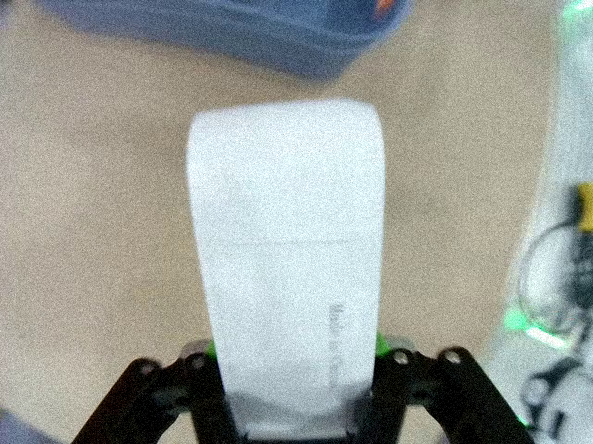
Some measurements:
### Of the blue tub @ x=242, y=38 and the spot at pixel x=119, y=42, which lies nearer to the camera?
the blue tub @ x=242, y=38

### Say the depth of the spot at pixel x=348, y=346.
about 3.9 inches

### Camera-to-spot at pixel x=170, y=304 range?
about 10.6 inches

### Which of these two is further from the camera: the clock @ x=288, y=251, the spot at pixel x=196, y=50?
the spot at pixel x=196, y=50

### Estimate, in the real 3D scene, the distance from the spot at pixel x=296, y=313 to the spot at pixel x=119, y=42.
about 10.8 inches

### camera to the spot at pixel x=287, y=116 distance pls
about 3.4 inches

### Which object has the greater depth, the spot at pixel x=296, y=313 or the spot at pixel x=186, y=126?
the spot at pixel x=186, y=126

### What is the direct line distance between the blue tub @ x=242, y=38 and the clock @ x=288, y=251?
about 6.1 inches

